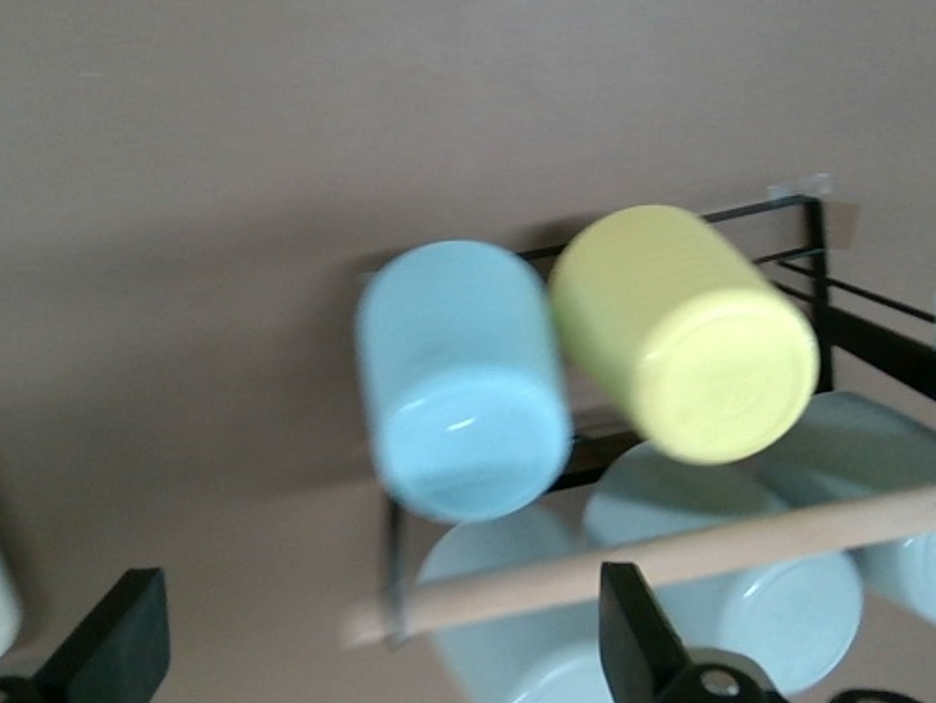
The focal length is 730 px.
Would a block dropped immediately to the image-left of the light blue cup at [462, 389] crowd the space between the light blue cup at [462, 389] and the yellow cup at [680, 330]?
no
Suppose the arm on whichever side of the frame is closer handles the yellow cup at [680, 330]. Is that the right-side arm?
yes
